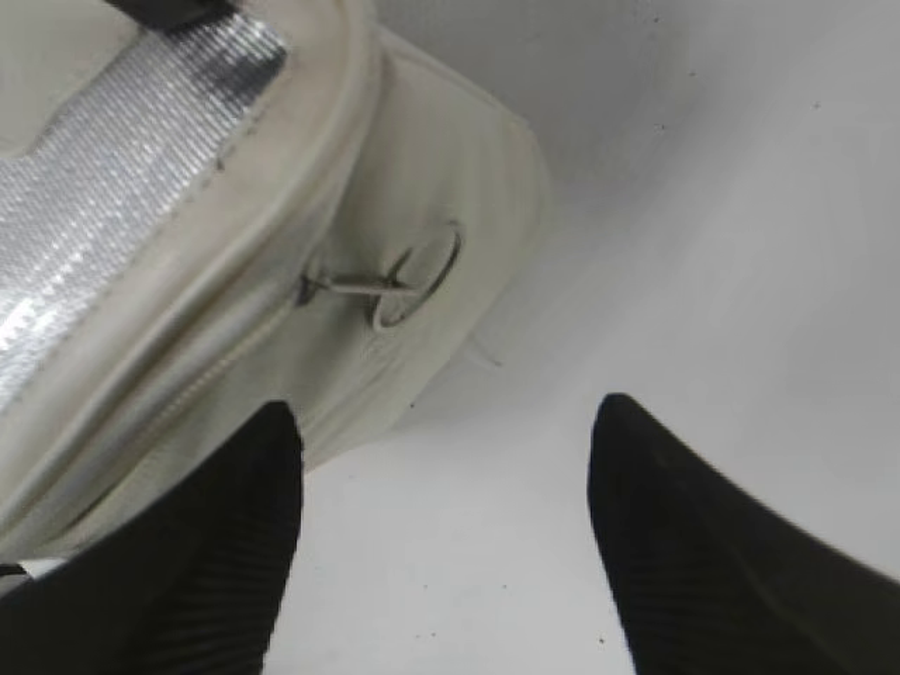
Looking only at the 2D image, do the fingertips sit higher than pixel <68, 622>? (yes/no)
Yes.
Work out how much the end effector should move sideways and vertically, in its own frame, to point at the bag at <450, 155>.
Right by 0.2 cm, then up by 4.2 cm.
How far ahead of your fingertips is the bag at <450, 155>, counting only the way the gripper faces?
5.3 cm.
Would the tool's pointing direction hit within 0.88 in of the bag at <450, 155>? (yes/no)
No.
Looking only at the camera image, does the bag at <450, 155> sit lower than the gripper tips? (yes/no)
No.
